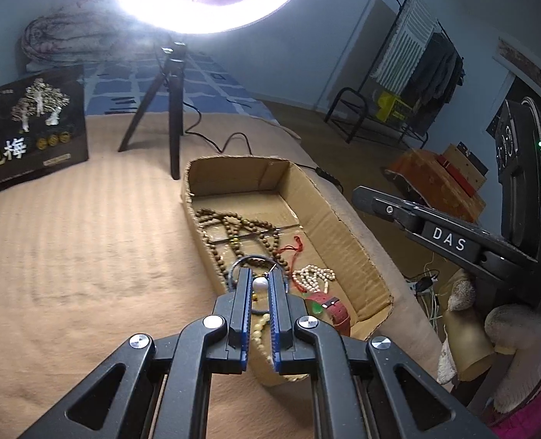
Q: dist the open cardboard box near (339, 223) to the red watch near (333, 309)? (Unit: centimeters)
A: About 13.3cm
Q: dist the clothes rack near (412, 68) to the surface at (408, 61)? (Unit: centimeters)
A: About 12.3cm
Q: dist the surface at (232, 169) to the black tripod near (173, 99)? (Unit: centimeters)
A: About 13.7cm
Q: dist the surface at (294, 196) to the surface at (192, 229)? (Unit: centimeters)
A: About 16.8cm
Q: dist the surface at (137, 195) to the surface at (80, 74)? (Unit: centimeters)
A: About 20.9cm
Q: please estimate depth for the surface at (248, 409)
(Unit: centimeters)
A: About 16.8cm
